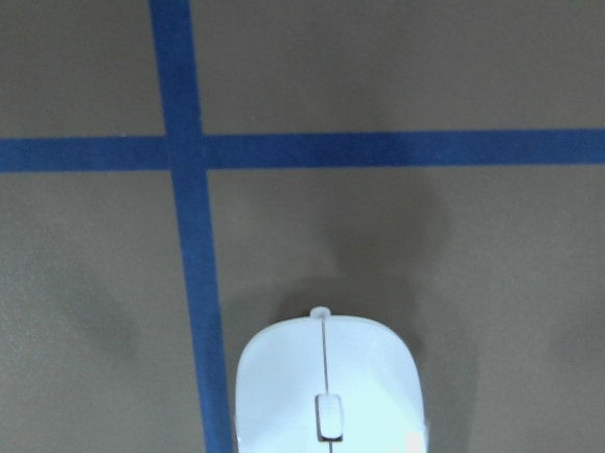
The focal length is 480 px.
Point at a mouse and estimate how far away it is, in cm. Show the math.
Location: (328, 384)
Edge pixels: (236, 379), (419, 379)
Size in pixels = 419 - 236 = 183 px
Physical size ≈ 5.4 cm
Distance from the camera = focal length * physical size / size in pixels = 480 * 5.4 / 183 = 14.2 cm
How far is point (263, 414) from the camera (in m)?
0.140
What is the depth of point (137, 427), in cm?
17.2
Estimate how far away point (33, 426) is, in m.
0.173
